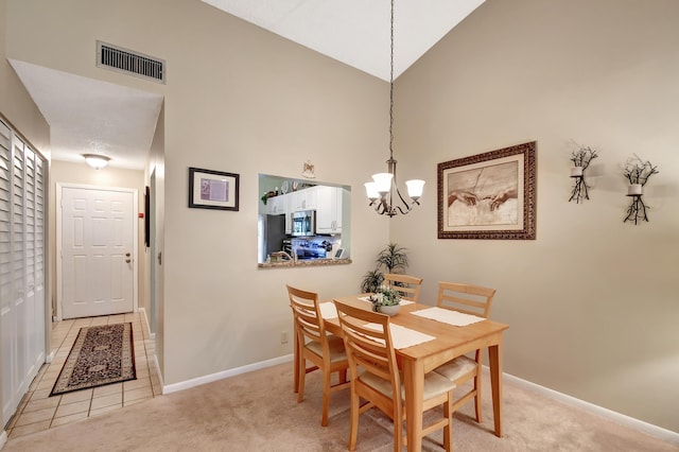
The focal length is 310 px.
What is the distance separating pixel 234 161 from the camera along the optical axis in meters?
3.00

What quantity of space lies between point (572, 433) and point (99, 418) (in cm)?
339

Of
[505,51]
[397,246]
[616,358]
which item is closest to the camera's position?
[616,358]

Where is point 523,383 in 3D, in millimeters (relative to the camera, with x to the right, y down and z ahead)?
(1670, 1429, 2826)

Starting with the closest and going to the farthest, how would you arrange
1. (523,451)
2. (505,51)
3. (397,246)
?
(523,451) → (505,51) → (397,246)

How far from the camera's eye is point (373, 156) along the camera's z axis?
13.5ft

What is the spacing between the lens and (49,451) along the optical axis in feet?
6.40

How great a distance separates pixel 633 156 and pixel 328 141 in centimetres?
271

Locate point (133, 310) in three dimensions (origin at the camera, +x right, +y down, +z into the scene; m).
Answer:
(-3.50, 1.43, 5.29)

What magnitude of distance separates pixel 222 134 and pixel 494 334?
2.79 meters

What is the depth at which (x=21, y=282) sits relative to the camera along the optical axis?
2514mm

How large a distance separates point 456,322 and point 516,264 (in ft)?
3.69

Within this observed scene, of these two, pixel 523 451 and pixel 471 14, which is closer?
pixel 523 451

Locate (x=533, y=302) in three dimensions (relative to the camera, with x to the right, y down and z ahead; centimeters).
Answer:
(173, 69, 279)

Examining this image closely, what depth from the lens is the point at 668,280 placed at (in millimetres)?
2104

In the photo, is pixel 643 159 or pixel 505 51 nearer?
pixel 643 159

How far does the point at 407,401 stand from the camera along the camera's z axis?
1.63 meters

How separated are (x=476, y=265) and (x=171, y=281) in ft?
9.56

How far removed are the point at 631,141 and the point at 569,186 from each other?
48 centimetres

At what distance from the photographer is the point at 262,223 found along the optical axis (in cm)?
511

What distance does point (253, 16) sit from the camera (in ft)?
9.84

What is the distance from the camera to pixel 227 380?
9.48 ft

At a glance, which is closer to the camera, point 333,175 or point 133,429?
point 133,429
